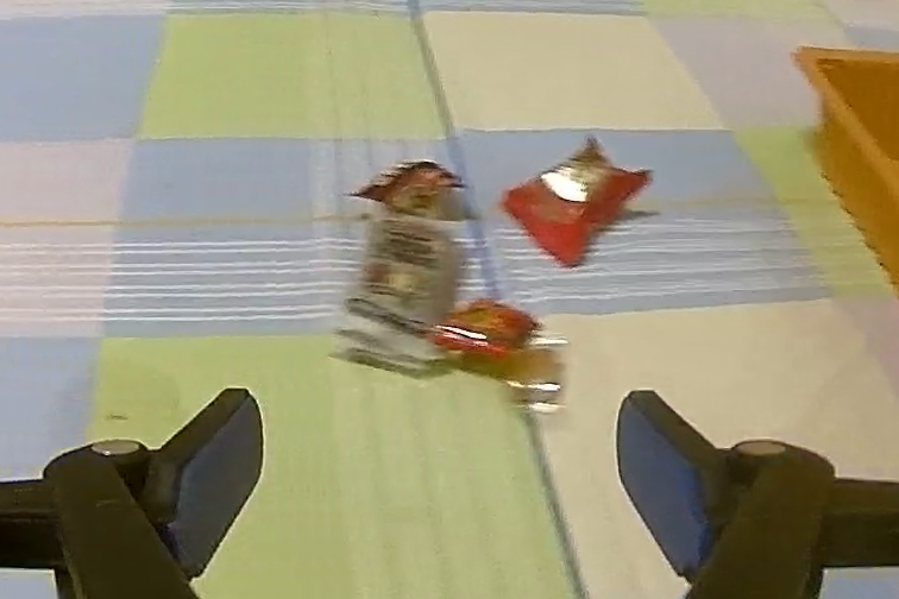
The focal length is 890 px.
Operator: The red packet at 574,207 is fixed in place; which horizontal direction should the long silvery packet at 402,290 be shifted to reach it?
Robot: Right.
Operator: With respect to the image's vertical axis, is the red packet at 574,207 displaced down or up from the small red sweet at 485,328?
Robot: Up.
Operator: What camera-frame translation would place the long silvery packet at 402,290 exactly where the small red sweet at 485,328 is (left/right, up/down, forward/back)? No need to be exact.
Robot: 35 mm to the right, 14 mm down, 16 mm back.
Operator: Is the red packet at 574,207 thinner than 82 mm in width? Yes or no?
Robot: Yes.
